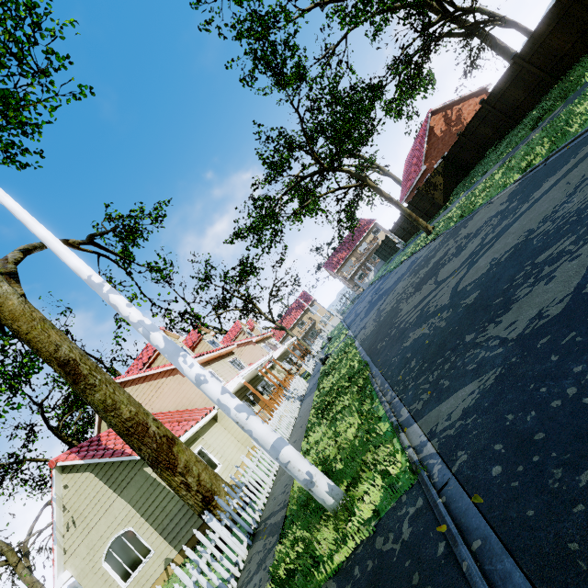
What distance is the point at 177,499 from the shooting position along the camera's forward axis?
37.7 ft

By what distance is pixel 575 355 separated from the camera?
2404 millimetres

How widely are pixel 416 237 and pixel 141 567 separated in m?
28.3

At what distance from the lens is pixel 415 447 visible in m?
3.50

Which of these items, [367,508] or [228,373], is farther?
[228,373]

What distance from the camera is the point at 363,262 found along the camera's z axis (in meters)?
59.3

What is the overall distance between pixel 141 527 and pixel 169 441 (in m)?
6.26

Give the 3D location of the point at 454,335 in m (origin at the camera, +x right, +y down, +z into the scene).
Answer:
(2.60, 0.68, 4.77)

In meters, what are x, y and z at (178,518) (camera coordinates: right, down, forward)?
(-4.49, 8.74, 11.44)

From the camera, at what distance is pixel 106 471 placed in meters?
12.0

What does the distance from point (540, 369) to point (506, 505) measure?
123cm

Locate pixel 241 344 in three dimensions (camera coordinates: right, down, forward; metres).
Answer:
(-5.77, 5.47, 32.09)

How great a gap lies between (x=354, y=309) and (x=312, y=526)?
3359 centimetres

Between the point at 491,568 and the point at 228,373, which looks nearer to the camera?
the point at 491,568

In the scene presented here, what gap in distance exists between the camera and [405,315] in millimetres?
8930

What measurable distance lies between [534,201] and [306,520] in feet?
23.7

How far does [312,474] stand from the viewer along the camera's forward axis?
154 inches

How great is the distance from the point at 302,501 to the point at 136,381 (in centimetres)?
1570

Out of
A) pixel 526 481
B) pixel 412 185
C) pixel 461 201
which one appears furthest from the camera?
pixel 412 185

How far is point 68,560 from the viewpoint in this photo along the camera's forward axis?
39.4 ft

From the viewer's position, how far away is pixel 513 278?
436 centimetres

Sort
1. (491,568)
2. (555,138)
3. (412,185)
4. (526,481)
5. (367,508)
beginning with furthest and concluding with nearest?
(412,185)
(555,138)
(367,508)
(526,481)
(491,568)

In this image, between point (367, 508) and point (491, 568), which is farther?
point (367, 508)
